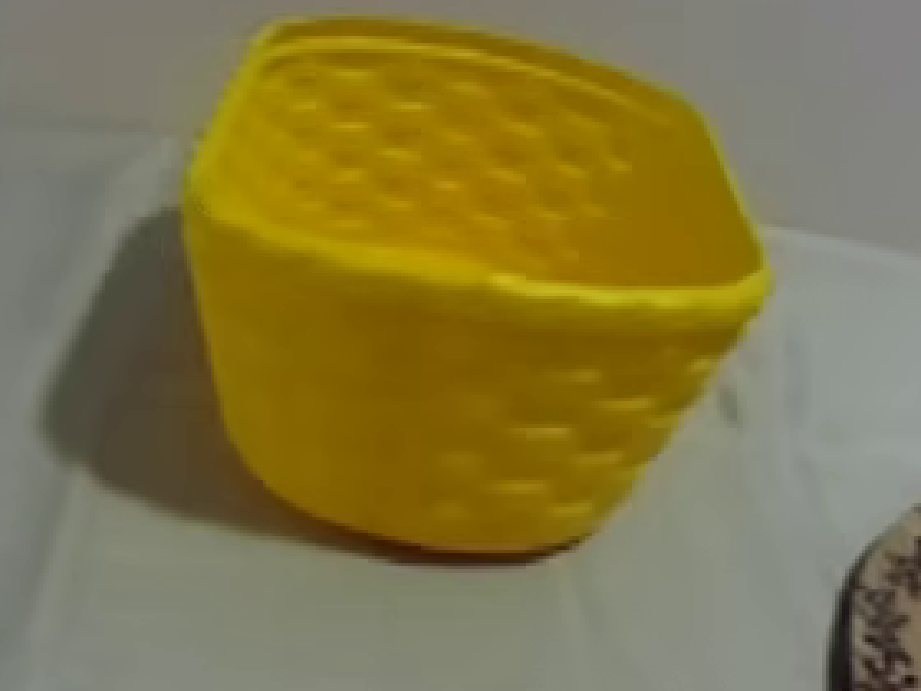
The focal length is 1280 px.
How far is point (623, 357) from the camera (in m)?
0.374
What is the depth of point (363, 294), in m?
0.358
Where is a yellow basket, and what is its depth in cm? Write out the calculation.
Position in the image: (396, 376)
Edges: (185, 218), (715, 360)
Size in pixels = √((715 − 185)² + (360 − 218)²) = 549 px
True size ≈ 16.9 cm
Depth = focal length × true size ÷ size in pixels = 1280 × 16.9 ÷ 549 = 39.4 cm
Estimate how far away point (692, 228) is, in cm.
47.2
